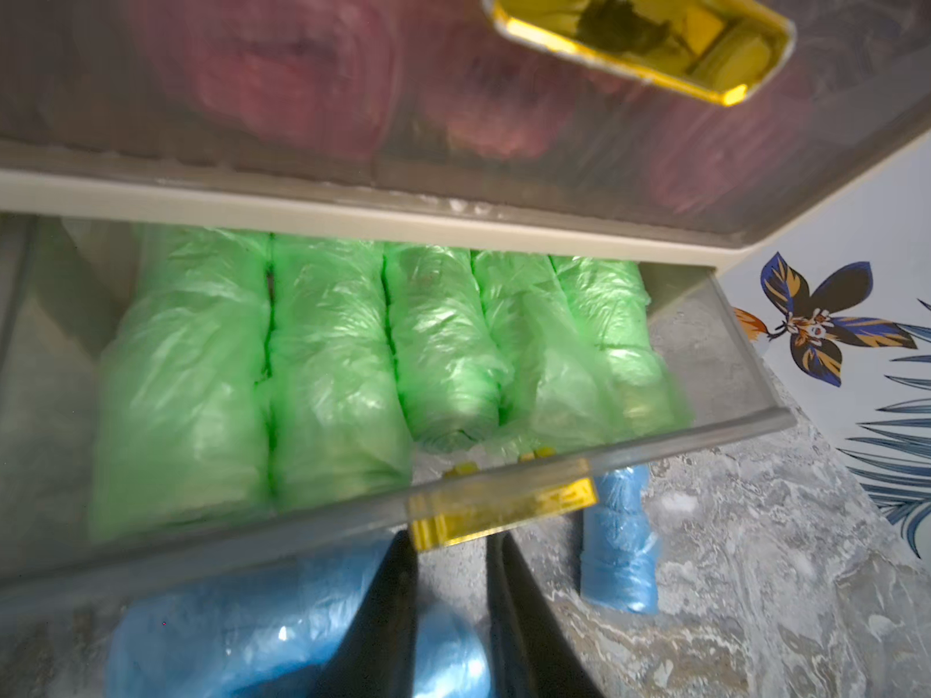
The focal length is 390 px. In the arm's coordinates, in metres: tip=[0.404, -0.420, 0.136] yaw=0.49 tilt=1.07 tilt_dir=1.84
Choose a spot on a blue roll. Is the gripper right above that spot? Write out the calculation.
Blue roll: at (621, 541)
Going straight down, the gripper lands at: (456, 552)
Error right in the image ≈ 0.130 m
Error up in the image ≈ 0.014 m
Image right, in the arm's axes = (cos(yaw), sin(yaw)) = (cos(0.49), sin(0.49)) = (0.882, 0.471)
Image up, in the arm's axes = (-sin(yaw), cos(yaw)) = (-0.471, 0.882)
Move = error right * image right + error up * image up = 0.130 * (0.882, 0.471) + 0.014 * (-0.471, 0.882) = (0.108, 0.074) m
Goal = tip + move = (0.404, -0.420) + (0.108, 0.074) = (0.512, -0.346) m
Distance to move = sqrt(0.108^2 + 0.074^2) = 0.131 m
Lined up (within 0.02 m)? 0.131 >= 0.02, so no
